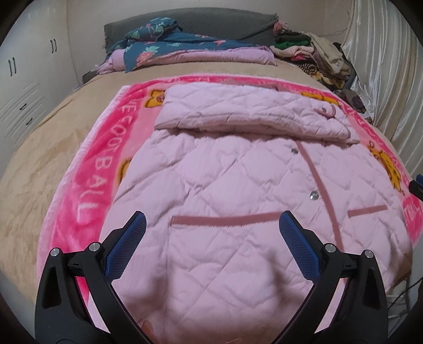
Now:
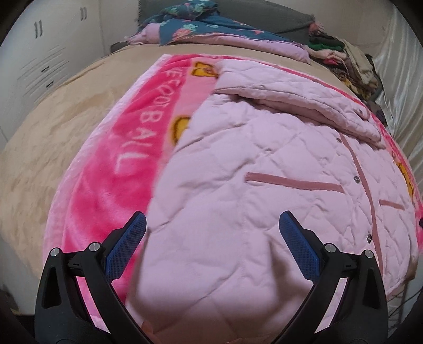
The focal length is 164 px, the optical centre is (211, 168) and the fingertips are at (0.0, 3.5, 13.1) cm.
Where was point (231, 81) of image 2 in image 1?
[168, 115]
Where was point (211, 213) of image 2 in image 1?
[137, 257]
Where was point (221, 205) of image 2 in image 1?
[145, 251]
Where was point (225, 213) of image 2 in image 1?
[148, 257]
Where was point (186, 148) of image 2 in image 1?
[121, 198]
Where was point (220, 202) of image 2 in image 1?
[144, 248]
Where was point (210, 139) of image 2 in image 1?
[140, 186]
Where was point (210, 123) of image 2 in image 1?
[144, 167]
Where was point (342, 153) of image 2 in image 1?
[295, 167]
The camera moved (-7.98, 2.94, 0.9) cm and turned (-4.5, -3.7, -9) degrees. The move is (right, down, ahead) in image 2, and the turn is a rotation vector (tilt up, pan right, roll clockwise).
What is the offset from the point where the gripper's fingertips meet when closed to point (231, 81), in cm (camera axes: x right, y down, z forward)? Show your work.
Same point in image 1: (168, 115)
Lens distortion: too large to triangulate
Estimated depth ≈ 27.3 cm
Right of the camera ≈ 3.7 cm
Down from the camera ≈ -16.1 cm
From the fingertips = (right, down, depth) − fingertips = (3.7, -16.1, 27.3) − (0.0, 3.5, 13.1) = (3.7, -19.6, 14.2) cm
Between the fingers? no
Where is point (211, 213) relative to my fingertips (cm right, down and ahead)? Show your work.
Same point in image 1: (137, 257)
Lens distortion: too large to triangulate
Estimated depth ≈ 13.6 cm
Right of the camera = (x − centre x) × depth / focal length = (211 − 211) × 13.6 / 164 = 0.0 cm
Down from the camera = (y − centre y) × depth / focal length = (213 − 168) × 13.6 / 164 = 3.7 cm
From the fingertips = (right, down, depth) − fingertips = (0.0, 3.7, 13.6) − (0.0, 3.5, 13.1) = (0.0, 0.2, 0.5) cm
Between the fingers? yes
